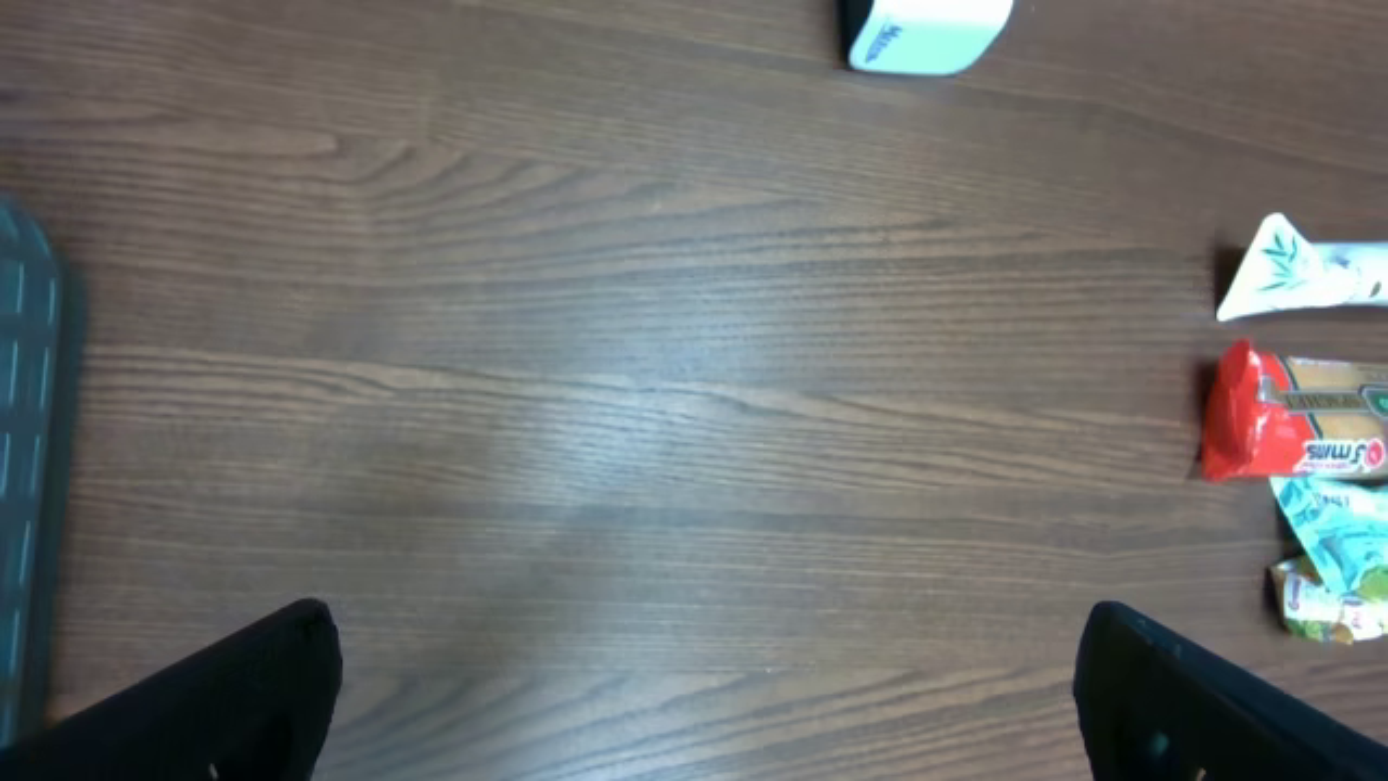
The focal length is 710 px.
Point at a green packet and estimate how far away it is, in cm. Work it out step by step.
Pixel: (1337, 510)
Opposite edges: (1329, 480), (1329, 589)
Span in the image = 589 - 480 = 109 px
Real span ≈ 7.3 cm
Depth = focal length · real span / span in the image = 710 · 7.3 / 109 = 47.6 cm
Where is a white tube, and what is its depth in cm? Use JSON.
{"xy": [1297, 274], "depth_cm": 46.5}
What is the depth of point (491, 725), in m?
0.368
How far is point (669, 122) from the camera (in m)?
0.420
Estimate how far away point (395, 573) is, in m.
0.365
